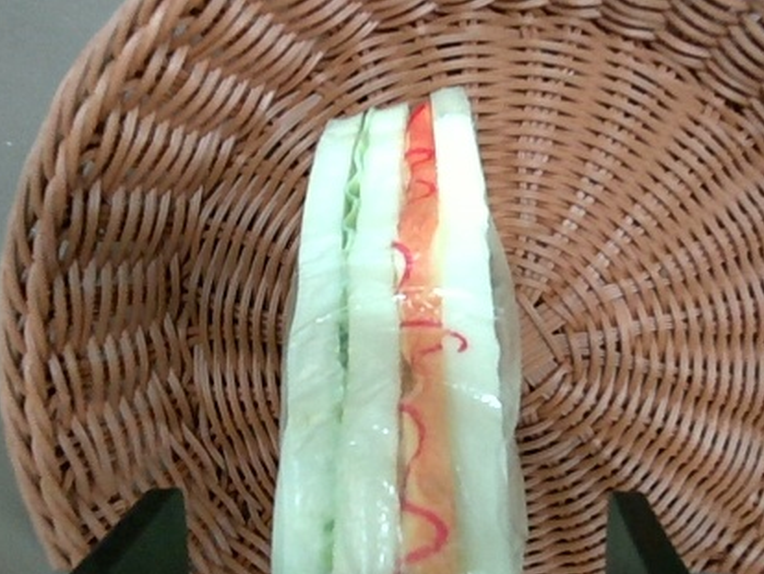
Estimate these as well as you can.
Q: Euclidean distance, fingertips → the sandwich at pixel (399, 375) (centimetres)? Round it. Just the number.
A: 3
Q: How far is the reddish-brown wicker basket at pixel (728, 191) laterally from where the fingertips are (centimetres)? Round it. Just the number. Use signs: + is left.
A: -10
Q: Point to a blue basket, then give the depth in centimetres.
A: Not in this picture
